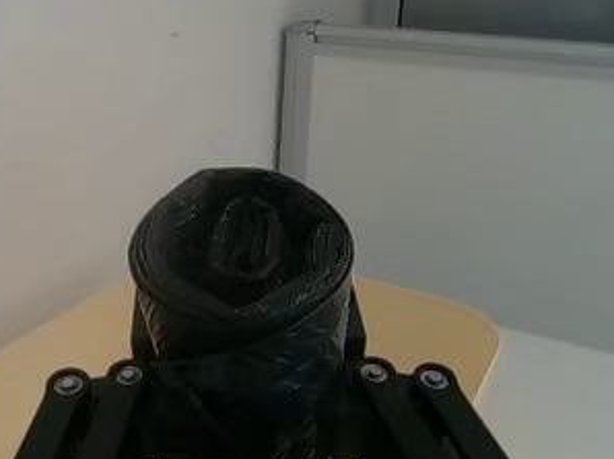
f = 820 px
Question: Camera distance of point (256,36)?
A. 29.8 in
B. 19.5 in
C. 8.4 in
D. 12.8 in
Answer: A.

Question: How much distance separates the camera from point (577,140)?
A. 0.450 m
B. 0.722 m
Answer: B.

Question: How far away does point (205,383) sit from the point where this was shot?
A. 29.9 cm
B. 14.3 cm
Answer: B.

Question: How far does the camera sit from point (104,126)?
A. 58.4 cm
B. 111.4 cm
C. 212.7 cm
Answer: A.

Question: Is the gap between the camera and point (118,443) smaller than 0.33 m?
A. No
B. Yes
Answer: B.

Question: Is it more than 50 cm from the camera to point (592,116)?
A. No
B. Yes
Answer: B.

